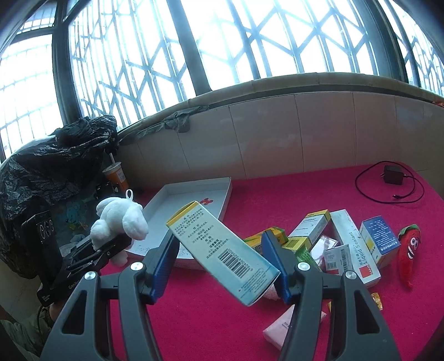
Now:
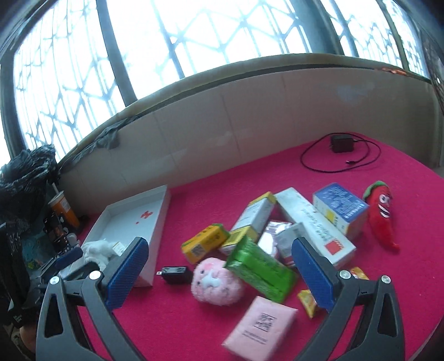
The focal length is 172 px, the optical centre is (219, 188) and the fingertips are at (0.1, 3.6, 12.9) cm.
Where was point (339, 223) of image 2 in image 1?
[374, 253]
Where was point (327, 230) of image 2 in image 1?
[364, 256]
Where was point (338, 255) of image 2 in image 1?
[367, 279]
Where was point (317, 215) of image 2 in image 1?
[360, 240]
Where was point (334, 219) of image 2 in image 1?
[372, 248]
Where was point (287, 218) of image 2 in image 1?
[336, 236]
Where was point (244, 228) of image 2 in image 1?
[301, 237]
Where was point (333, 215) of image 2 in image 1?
[372, 244]
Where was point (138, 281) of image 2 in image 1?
[192, 264]
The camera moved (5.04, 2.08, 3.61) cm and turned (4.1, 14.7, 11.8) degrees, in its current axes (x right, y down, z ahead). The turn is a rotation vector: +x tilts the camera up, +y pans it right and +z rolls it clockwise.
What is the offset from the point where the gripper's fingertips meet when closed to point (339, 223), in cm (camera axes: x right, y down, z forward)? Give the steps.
In image 1: (374, 253)
Lens distortion: too large to triangulate
Depth ≈ 18.6 cm
Right of the camera ≈ 16.2 cm
Down from the camera ≈ 4.7 cm
Offset = (right, down, depth) - fingertips = (16.2, 4.7, 18.6) - (0.1, 3.6, 12.9) = (16.1, 1.1, 5.7) cm
Would the fingertips close on that exact spot? no
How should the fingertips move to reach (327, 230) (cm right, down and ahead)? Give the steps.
In image 1: (364, 256)
Lens distortion: too large to triangulate
Depth ≈ 19.6 cm
Right of the camera ≈ 14.8 cm
Down from the camera ≈ 5.8 cm
Offset = (right, down, depth) - fingertips = (14.8, 5.8, 19.6) - (0.1, 3.6, 12.9) = (14.7, 2.2, 6.7) cm
Would the fingertips close on that exact spot? no
